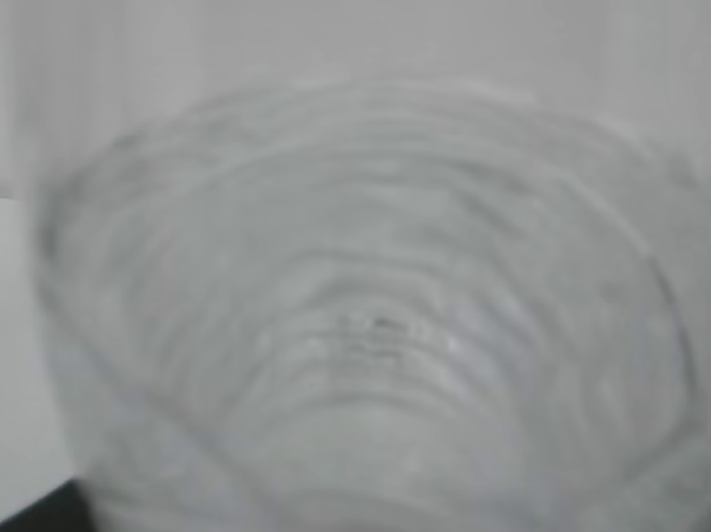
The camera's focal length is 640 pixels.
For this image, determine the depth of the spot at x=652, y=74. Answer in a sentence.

In camera coordinates, the spot at x=652, y=74 has a depth of 0.362 metres.

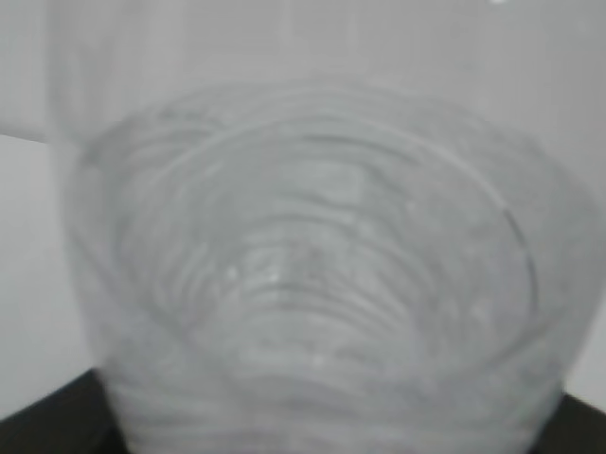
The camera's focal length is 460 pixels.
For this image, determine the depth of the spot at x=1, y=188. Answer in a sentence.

In camera coordinates, the spot at x=1, y=188 has a depth of 0.537 metres.

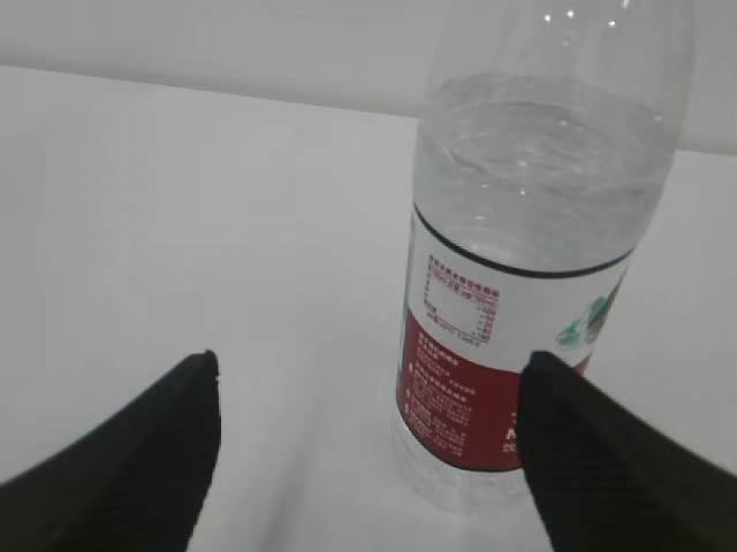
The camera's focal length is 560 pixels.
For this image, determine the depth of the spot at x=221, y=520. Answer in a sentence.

In camera coordinates, the spot at x=221, y=520 has a depth of 0.210 metres.

